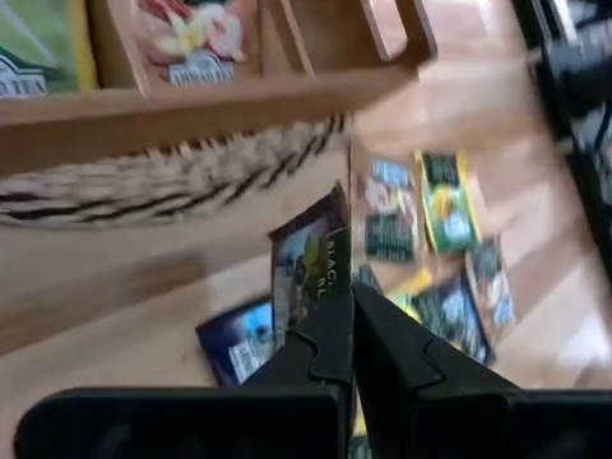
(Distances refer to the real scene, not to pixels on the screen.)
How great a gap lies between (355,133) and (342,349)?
0.735 ft

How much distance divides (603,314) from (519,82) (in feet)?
0.90

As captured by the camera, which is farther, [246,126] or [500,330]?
[500,330]

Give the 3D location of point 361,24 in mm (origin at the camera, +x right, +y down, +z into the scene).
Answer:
(33, -123, 247)

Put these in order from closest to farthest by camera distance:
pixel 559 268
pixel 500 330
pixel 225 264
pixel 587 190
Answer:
pixel 225 264
pixel 500 330
pixel 559 268
pixel 587 190

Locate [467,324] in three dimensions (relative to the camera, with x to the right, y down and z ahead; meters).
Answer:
(0.118, 0.069, 0.297)

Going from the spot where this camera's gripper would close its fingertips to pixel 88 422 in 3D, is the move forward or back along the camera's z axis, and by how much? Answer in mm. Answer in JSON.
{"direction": "back", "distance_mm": 74}

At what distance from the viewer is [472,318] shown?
11.86 inches

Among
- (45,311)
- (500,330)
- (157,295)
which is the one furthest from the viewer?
(500,330)

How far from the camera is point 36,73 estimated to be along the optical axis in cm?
14.4

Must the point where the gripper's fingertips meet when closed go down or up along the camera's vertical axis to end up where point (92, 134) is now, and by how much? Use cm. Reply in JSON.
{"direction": "up", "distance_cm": 5.4}

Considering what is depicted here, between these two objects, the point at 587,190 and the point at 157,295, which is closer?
the point at 157,295

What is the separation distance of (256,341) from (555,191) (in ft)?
1.28

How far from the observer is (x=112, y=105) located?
0.14 metres

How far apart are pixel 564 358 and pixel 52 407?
0.45m

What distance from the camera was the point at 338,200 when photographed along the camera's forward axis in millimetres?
122

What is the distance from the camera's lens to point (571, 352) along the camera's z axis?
388 mm

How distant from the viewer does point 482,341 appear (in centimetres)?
30.4

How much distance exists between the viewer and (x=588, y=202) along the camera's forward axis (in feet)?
1.53

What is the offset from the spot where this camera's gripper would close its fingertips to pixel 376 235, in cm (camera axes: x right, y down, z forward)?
(3.2, -1.6, 15.7)

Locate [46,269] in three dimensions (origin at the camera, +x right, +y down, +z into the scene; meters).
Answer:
(-0.101, 0.016, 0.163)

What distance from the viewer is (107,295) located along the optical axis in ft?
0.57

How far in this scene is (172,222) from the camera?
0.19m

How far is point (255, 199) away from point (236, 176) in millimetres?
16

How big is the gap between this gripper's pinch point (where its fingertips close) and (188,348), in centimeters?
10.9

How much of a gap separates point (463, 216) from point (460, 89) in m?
0.12

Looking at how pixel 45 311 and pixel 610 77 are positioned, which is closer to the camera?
pixel 45 311
